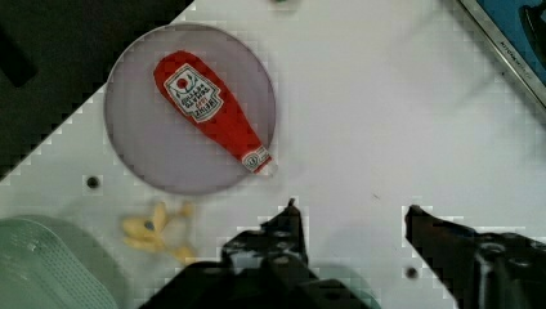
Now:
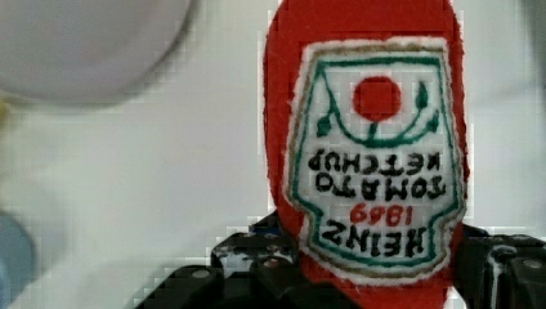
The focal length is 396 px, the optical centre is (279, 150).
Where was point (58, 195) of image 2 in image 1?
[85, 200]
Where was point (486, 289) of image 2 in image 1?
on the gripper
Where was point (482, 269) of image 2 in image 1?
on the gripper
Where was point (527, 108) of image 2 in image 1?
[323, 56]
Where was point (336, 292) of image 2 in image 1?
on the gripper
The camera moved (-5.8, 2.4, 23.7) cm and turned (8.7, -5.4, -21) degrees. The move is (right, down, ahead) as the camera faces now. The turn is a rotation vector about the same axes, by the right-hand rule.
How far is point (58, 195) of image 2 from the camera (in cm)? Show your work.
Match in image 1: (85, 200)
Lens distortion: small
Without the rotation = (85, 200) rotated by (-8.7, 5.4, 21) degrees = (110, 192)
Shift in x = 110 − 58 = 52 px
Pixels from centre = 110 − 279 = -169 px
Depth = (focal length × move right − pixels from centre × move ahead) / shift = (396 × (-5.8) − (-169) × 23.7) / 52 = (-2296.8 − (-4005.3)) / 52 = 1708.5 / 52 = 32.9 cm
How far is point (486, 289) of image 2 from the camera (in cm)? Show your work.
Match in image 1: it moves with the camera, so can't triangulate
Depth ≈ 12.0 cm
